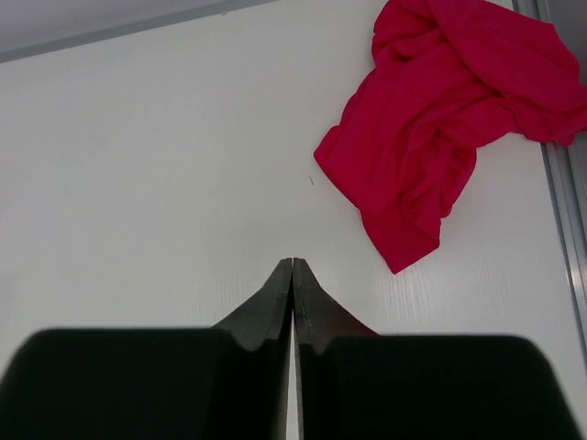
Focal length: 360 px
(1) Less than 1000 mm from the camera: is that where point (112,245) is? Write 1 for yes and 0 for no.
Solution: 1
(2) Less than 960 mm from the camera: is that where point (337,51) is? Write 1 for yes and 0 for no.
Solution: 1
(3) Less than 800 mm from the camera: is that where point (292,109) is? Write 1 for yes and 0 for no.
Solution: 1
(4) Less than 300 mm from the camera: is that where point (447,243) is? Write 1 for yes and 0 for no.
Solution: 0
(5) Less than 1000 mm from the camera: is that where point (383,266) is? Write 1 for yes and 0 for no.
Solution: 1
(6) Less than 270 mm from the camera: is that where point (301,79) is? Write 1 for yes and 0 for no.
Solution: 0
